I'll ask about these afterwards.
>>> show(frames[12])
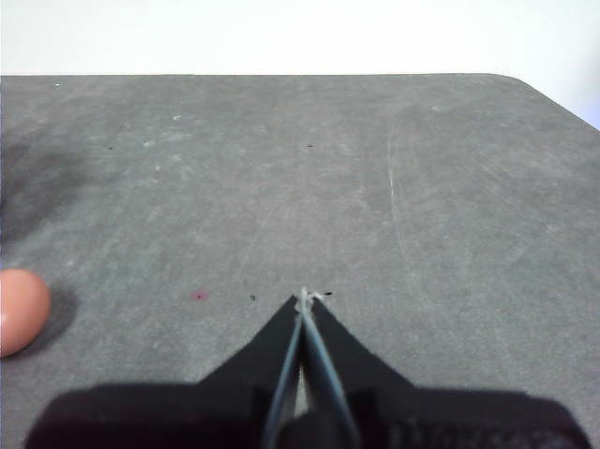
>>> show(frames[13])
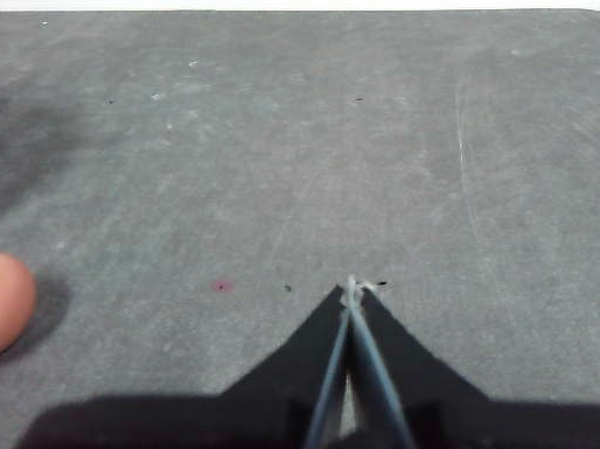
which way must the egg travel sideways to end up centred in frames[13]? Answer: right
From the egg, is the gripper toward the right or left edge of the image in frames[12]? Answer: right
